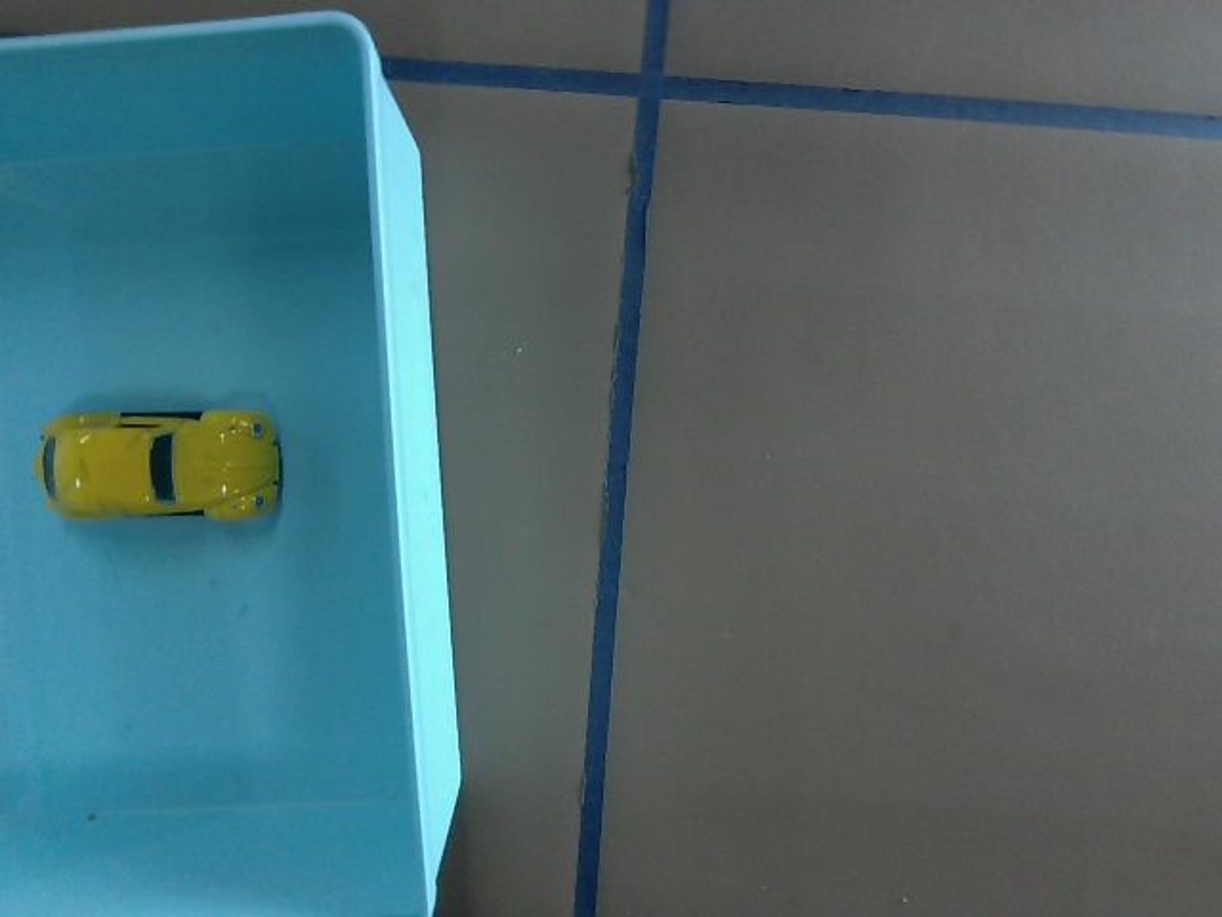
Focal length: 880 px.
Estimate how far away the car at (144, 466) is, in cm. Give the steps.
Real size ≈ 10.4 cm
Edge pixels: (35, 466), (281, 466)
Size in pixels = 281 - 35 = 246 px
Depth = focal length × real size / size in pixels = 880 × 10.4 / 246 = 37.2 cm
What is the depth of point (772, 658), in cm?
41.0
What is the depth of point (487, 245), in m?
0.40
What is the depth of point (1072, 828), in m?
0.41
